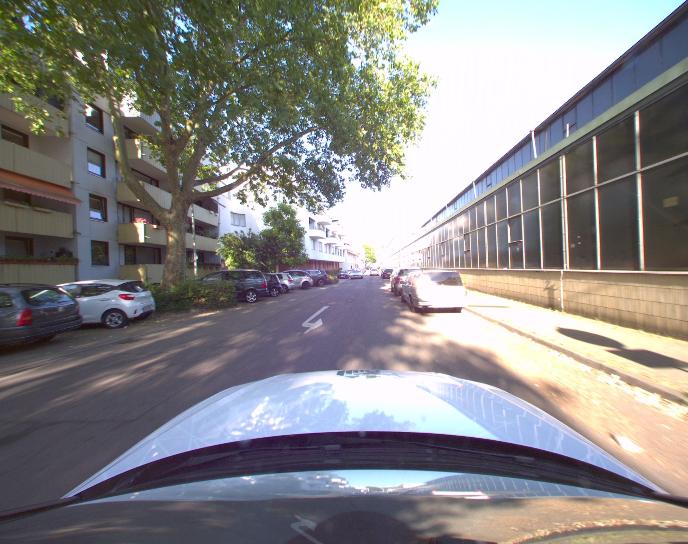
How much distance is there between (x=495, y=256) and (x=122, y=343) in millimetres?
12858

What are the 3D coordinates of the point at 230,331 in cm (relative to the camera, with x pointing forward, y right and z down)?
(723, -296, 154)

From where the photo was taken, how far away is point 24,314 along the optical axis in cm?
605

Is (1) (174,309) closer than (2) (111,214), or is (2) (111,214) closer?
(1) (174,309)

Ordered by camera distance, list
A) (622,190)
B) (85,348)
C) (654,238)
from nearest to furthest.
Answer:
(654,238) < (622,190) < (85,348)

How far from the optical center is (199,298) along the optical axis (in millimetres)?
11810

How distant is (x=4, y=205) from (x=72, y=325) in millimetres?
10736

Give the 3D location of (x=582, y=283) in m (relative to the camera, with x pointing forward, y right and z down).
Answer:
(6.36, 5.87, 0.27)

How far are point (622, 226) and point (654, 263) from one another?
103 centimetres

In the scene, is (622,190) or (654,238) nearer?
(654,238)

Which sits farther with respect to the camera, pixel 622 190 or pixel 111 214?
pixel 111 214

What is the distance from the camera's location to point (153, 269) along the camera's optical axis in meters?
19.4

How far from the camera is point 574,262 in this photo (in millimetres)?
6731

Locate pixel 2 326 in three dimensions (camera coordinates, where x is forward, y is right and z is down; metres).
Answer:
(5.94, -7.09, 1.12)

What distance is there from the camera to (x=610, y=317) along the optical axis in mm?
5615

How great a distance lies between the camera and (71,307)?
23.0 feet

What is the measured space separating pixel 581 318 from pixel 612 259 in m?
1.50

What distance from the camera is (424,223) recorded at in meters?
53.1

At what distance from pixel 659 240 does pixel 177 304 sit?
14.3 m

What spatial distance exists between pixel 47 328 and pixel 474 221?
1556 centimetres

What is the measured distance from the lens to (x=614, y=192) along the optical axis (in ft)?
17.9

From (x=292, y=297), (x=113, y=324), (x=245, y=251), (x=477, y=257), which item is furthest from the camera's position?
(x=245, y=251)

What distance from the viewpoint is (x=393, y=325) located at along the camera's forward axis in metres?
7.01
